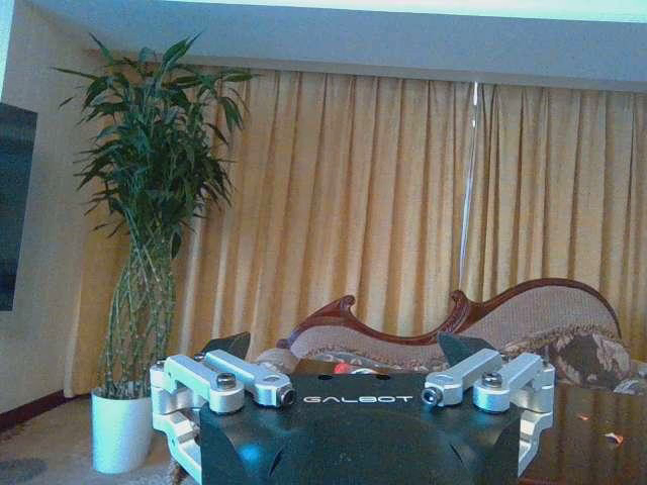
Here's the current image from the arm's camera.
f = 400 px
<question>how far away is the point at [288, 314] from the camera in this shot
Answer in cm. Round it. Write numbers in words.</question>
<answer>two hundred fifty-seven centimetres</answer>
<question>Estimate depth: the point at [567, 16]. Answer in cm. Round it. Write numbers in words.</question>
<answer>one hundred eighty-one centimetres</answer>
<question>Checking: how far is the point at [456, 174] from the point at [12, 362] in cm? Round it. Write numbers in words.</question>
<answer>two hundred eighty centimetres</answer>
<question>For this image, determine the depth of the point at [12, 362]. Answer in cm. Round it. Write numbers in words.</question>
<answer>two hundred fifteen centimetres</answer>
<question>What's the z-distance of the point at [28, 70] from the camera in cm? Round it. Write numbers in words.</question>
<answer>two hundred eight centimetres</answer>
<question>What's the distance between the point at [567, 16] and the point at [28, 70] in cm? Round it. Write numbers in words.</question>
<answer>two hundred sixty-nine centimetres</answer>
